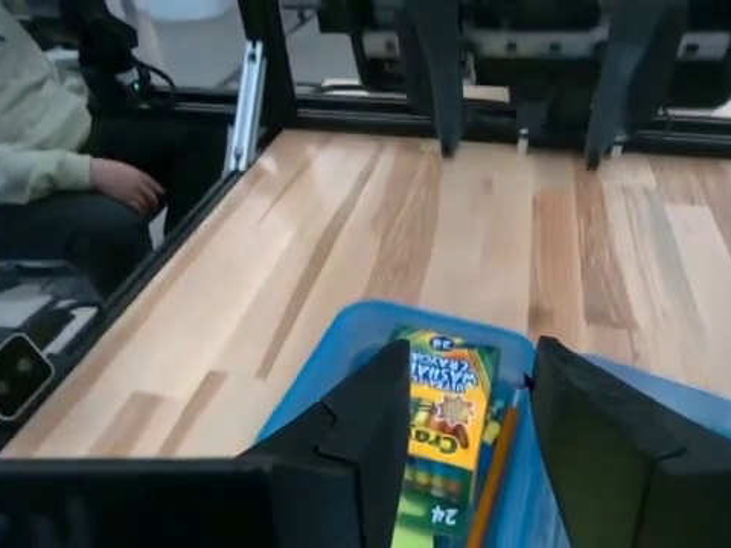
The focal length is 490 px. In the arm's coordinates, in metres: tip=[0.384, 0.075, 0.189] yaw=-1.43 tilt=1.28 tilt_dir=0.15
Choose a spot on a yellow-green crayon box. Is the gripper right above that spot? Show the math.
Yellow-green crayon box: at (454, 364)
Where the gripper would land: below the image
Error right in the image ≈ 0.003 m
Error up in the image ≈ 0.124 m
Image right, in the arm's axes = (cos(yaw), sin(yaw)) = (cos(-1.43), sin(-1.43)) = (0.140, -0.990)
Image up, in the arm's axes = (-sin(yaw), cos(yaw)) = (0.990, 0.140)
Move = error right · image right + error up · image up = 0.003 · (0.140, -0.990) + 0.124 · (0.990, 0.140) = (0.123, 0.014) m
Goal = tip + move = (0.384, 0.075) + (0.123, 0.014) = (0.507, 0.089) m
Distance to move = √(0.123² + 0.014²) = 0.124 m
Lined up (within 0.02 m)? 0.124 ≥ 0.02, so no
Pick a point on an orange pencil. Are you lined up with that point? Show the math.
Orange pencil: at (482, 518)
Where the gripper would land: below the image
Error right in the image ≈ 0.014 m
Error up in the image ≈ 0.051 m
Image right, in the arm's axes = (cos(yaw), sin(yaw)) = (cos(-1.43), sin(-1.43)) = (0.140, -0.990)
Image up, in the arm's axes = (-sin(yaw), cos(yaw)) = (0.990, 0.140)
Move = error right · image right + error up · image up = 0.014 · (0.140, -0.990) + 0.051 · (0.990, 0.140) = (0.052, -0.007) m
Goal = tip + move = (0.384, 0.075) + (0.052, -0.007) = (0.436, 0.068) m
Distance to move = √(0.052² + (-0.007)²) = 0.052 m
Lined up (within 0.02 m)? 0.052 ≥ 0.02, so no
